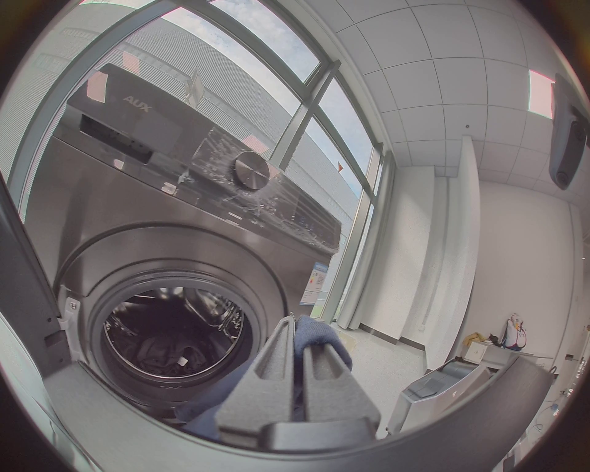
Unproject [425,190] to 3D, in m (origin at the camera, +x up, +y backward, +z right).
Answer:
(0.727, -2.057, 2.092)

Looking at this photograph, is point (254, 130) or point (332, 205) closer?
point (254, 130)

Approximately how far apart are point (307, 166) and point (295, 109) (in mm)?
537

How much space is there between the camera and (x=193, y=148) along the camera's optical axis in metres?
0.162

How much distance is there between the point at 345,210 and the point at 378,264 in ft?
3.327

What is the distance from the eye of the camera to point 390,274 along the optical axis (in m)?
2.069

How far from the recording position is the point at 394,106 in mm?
1452

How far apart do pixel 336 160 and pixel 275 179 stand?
63.15 inches

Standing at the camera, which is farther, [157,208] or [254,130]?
[254,130]

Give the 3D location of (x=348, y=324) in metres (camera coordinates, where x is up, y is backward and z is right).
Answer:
(-1.219, -1.939, 0.729)

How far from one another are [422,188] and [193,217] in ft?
9.844

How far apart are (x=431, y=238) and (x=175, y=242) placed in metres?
2.859

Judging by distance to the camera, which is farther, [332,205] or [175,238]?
[332,205]

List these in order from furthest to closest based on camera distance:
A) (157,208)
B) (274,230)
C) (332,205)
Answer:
(332,205)
(274,230)
(157,208)

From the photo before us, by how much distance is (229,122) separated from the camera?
0.862 meters

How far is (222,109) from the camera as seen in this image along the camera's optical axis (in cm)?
80.7

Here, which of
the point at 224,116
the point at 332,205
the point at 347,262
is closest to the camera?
the point at 224,116

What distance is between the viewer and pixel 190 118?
15.4 centimetres

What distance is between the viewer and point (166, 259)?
176 mm

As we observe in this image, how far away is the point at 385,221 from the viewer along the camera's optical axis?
7.305 feet

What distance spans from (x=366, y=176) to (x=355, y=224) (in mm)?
776

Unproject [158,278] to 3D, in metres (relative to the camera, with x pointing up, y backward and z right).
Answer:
(-0.056, -0.164, -0.177)

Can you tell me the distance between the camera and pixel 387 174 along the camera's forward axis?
7.214 ft
